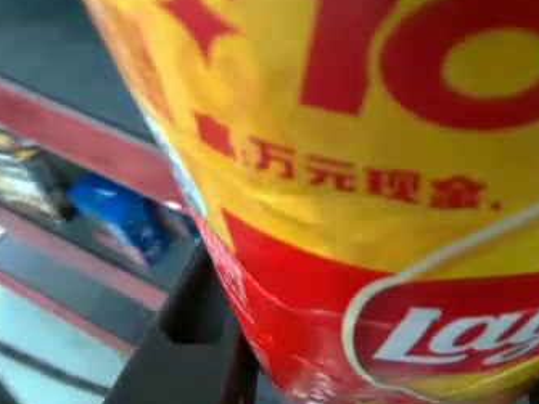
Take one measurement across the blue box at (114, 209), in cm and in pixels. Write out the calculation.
Real span ≈ 14.9 cm
Endpoints: (82, 178), (160, 255)
Span in pixels = √((160 - 82)² + (255 - 178)²) = 110 px
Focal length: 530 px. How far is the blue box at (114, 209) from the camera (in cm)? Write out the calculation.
Distance = focal length · real span / span in pixels = 530 · 14.9 / 110 = 71.8 cm
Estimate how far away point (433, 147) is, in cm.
4.3
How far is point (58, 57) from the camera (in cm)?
44.9
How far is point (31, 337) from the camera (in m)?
1.256
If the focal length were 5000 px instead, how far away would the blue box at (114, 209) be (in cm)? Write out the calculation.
Distance = focal length · real span / span in pixels = 5000 · 14.9 / 110 = 677.3 cm
